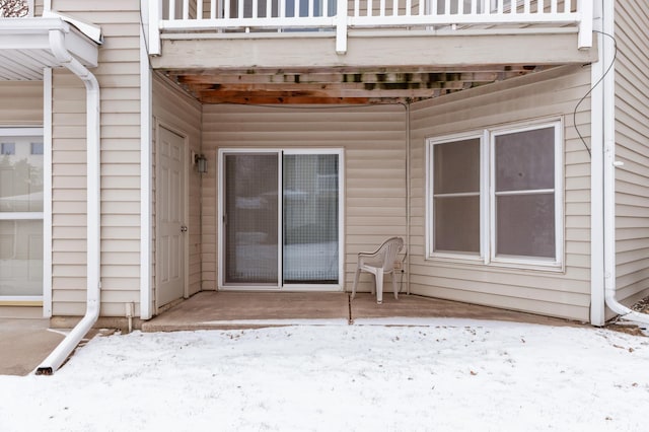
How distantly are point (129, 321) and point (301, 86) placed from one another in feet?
9.22

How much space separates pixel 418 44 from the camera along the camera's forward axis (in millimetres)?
3752

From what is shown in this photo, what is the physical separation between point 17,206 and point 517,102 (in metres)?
5.11

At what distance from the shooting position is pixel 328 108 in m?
5.43

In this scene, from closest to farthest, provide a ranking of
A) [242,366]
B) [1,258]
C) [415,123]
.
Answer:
[242,366] → [1,258] → [415,123]

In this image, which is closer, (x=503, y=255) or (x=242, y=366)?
(x=242, y=366)

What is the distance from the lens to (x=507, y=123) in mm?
4465

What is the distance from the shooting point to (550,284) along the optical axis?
4.16m

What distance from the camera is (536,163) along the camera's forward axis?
430 cm

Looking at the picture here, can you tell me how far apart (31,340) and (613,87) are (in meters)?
5.47

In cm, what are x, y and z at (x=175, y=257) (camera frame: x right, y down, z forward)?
(-163, 45, 476)

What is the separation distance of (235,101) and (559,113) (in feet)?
11.7

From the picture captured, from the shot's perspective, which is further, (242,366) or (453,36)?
(453,36)

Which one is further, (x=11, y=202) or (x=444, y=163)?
(x=444, y=163)

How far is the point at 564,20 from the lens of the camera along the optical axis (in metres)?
3.62

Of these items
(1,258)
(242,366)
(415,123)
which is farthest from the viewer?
(415,123)

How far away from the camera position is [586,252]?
3916 millimetres

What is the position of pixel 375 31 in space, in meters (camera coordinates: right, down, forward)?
(0.45, -1.60, 3.77)

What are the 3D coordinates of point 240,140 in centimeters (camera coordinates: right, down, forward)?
(-106, -95, 547)

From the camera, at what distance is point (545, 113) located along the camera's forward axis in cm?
417

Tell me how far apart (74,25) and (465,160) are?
402cm

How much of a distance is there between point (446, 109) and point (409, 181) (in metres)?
0.94

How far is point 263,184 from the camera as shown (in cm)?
553
